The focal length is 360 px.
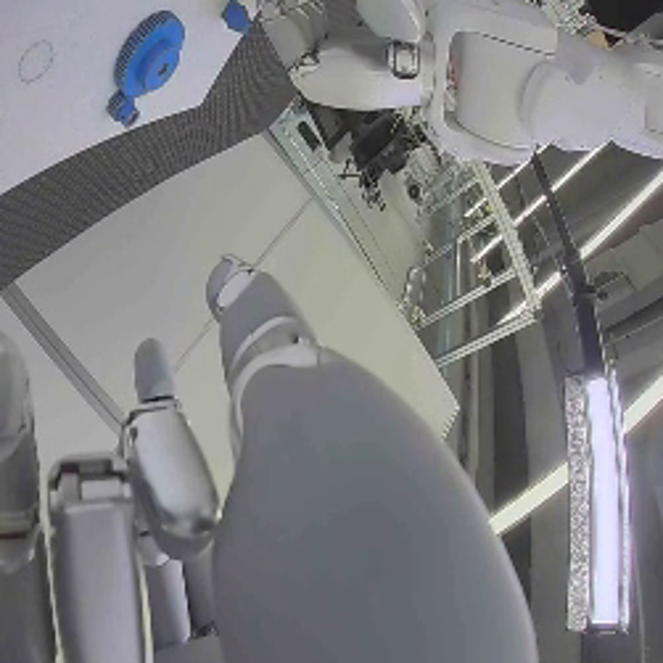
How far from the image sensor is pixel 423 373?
4.910ft

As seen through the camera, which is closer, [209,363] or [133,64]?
[133,64]

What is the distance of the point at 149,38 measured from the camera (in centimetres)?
21.3

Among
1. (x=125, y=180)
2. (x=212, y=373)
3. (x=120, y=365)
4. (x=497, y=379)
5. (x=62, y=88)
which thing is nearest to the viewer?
(x=62, y=88)

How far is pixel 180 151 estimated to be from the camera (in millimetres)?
494

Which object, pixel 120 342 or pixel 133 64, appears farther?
pixel 120 342

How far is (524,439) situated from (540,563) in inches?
32.73

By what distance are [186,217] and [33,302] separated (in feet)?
1.717

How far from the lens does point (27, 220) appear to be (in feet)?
0.861

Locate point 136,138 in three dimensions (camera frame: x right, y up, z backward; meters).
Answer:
(-0.206, 0.184, -0.347)

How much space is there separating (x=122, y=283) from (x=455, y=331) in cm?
294.0

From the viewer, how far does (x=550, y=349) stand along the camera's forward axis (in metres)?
2.951

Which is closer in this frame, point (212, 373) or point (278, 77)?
point (278, 77)

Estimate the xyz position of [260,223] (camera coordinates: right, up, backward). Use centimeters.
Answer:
(-25.0, 32.3, -129.1)

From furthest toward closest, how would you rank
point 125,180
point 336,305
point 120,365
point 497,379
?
point 497,379 → point 336,305 → point 120,365 → point 125,180

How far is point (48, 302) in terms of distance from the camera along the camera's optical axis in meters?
0.697

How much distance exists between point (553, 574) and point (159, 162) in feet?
8.610

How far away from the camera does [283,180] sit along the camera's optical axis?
140.4 cm

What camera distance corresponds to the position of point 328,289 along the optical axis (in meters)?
1.384

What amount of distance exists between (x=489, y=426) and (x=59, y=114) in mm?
3173

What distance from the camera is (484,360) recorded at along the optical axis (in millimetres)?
3345

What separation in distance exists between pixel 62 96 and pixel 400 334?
137.9 centimetres

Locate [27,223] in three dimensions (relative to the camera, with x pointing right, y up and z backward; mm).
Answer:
(-286, 102, -264)
